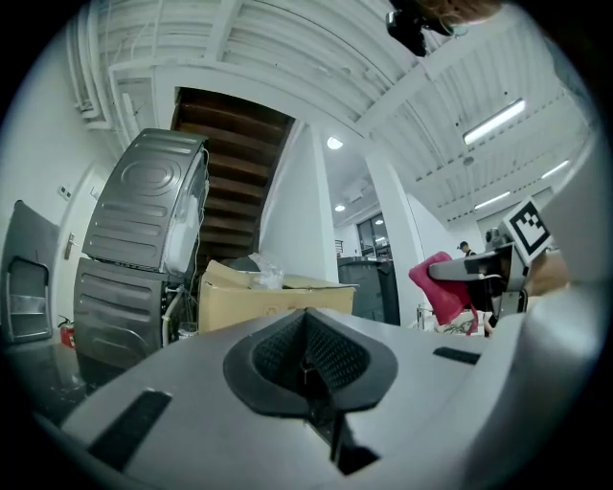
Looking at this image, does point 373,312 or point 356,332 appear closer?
point 356,332

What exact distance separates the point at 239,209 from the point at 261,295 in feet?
5.677

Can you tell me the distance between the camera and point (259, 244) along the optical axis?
234.4cm

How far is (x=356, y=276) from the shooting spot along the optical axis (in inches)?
42.52

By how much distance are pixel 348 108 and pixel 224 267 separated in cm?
201.7

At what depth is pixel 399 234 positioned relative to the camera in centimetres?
123.6

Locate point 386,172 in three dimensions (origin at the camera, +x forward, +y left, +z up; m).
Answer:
(1.429, -0.940, 0.774)

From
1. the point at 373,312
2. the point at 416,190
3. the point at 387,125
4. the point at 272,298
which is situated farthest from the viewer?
the point at 416,190

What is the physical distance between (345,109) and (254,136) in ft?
3.602

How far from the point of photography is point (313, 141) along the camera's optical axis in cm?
119.6

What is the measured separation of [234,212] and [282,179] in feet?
2.567

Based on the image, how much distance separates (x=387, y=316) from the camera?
1.179 meters

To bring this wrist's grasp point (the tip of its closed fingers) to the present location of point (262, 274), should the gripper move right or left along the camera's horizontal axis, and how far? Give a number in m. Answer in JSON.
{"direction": "left", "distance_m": 0.164}

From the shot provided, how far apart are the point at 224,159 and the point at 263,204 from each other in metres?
0.757

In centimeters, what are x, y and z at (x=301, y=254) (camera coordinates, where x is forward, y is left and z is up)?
(109.3, 2.1, -10.4)

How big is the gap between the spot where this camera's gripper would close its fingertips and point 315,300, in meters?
0.377

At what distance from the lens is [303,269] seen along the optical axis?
1.038m

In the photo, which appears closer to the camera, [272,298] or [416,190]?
[272,298]

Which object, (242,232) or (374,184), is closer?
(374,184)

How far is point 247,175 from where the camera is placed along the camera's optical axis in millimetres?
1615

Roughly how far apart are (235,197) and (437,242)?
185.82 inches

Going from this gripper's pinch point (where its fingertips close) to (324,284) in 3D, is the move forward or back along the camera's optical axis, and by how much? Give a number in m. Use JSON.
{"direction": "forward", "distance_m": 0.425}

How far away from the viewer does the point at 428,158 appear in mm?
1857

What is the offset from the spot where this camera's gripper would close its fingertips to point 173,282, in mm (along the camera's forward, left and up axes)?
(433, 636, -152)

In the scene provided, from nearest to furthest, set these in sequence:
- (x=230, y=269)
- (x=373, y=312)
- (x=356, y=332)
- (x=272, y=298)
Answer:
(x=356, y=332), (x=272, y=298), (x=230, y=269), (x=373, y=312)

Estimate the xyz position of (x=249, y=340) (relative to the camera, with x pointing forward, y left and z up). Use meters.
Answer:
(0.066, 0.029, -0.054)

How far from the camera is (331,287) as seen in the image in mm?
497
